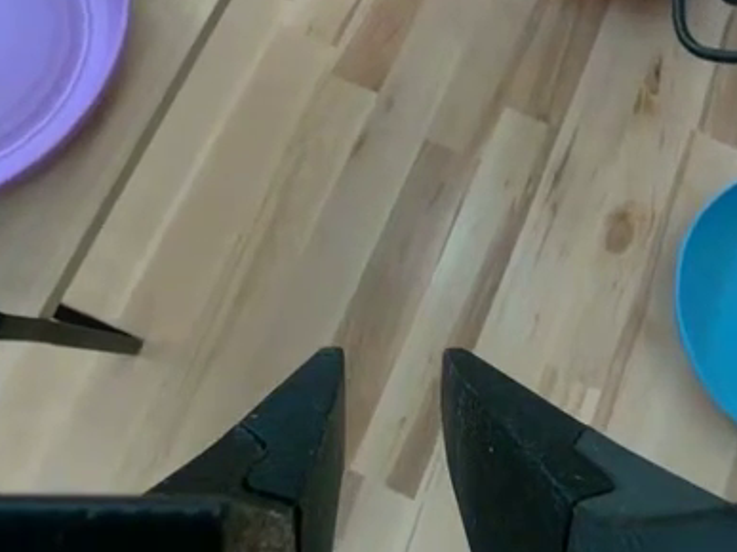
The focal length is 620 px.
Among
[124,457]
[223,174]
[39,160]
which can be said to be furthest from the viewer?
[223,174]

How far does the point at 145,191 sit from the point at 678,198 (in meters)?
0.382

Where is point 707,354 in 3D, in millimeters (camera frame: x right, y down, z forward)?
(223, 52, 413)

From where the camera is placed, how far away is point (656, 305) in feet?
1.420

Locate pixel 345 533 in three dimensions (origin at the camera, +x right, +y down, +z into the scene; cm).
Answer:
(-1.5, 16.2, 38.7)

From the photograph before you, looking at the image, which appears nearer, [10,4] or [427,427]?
[10,4]

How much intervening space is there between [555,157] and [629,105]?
0.242ft

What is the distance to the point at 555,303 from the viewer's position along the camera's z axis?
428mm

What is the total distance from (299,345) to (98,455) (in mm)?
146

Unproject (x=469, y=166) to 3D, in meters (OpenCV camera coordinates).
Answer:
(0.072, -0.079, 0.447)

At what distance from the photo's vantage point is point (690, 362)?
1.286 feet

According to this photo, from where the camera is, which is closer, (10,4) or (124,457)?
(10,4)

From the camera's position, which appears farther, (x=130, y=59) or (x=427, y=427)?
(x=427, y=427)

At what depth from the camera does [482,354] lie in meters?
0.417

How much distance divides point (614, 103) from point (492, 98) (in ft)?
0.303

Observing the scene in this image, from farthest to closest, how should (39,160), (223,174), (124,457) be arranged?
1. (223,174)
2. (124,457)
3. (39,160)

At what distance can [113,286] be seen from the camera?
16.17 inches

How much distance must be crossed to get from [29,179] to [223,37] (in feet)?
0.777

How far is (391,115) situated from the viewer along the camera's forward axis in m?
0.452

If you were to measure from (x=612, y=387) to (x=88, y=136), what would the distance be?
0.352 meters

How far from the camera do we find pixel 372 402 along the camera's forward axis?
406 millimetres

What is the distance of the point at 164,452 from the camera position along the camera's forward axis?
1.279 ft

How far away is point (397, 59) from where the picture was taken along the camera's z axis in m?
0.463
